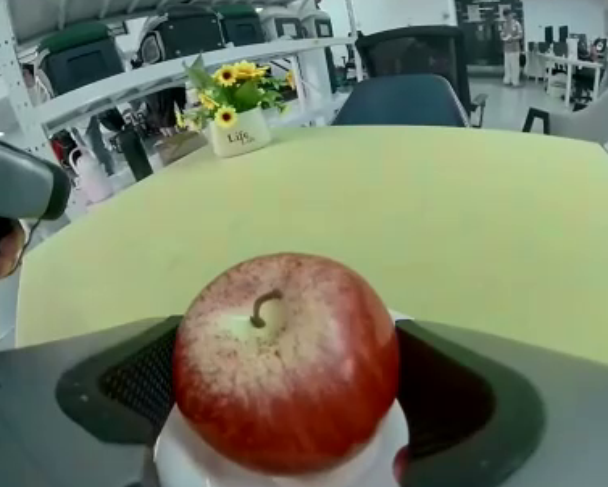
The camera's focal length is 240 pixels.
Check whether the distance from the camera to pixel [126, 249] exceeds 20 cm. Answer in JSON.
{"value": true}
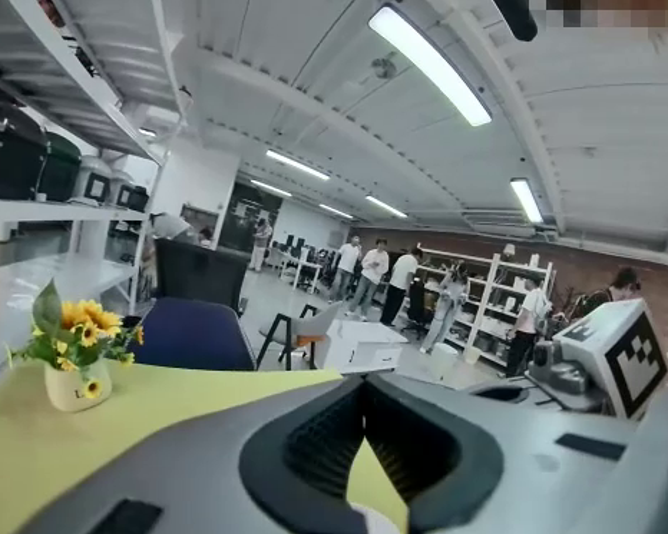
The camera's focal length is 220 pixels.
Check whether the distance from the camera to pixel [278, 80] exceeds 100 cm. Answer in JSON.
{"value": true}
